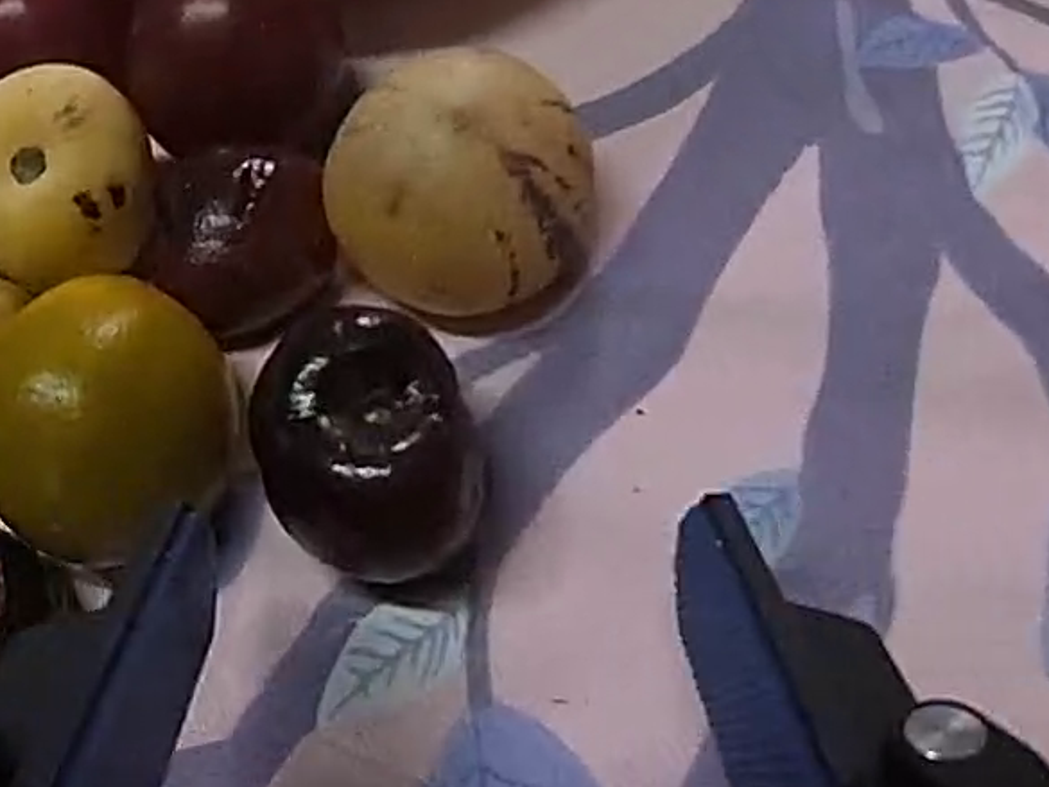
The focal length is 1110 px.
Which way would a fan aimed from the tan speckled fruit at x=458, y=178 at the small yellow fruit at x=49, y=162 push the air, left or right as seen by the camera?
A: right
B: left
B
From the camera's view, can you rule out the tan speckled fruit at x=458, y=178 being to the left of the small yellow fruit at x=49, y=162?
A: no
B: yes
B
